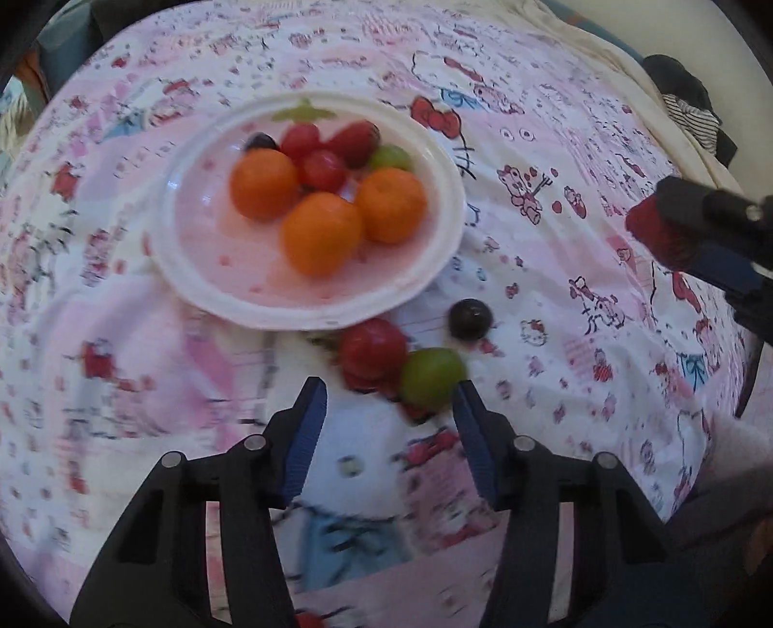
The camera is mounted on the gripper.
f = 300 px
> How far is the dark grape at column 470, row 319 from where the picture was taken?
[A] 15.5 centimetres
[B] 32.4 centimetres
A
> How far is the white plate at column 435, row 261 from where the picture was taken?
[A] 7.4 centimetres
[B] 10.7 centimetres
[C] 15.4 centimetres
C
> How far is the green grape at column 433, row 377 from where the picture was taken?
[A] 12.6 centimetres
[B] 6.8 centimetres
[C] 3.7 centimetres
A
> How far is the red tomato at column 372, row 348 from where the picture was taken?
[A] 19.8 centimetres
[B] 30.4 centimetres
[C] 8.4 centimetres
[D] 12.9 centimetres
D
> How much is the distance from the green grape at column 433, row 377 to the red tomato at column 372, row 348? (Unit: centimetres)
2.9 centimetres
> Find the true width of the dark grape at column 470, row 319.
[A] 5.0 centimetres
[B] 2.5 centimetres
B
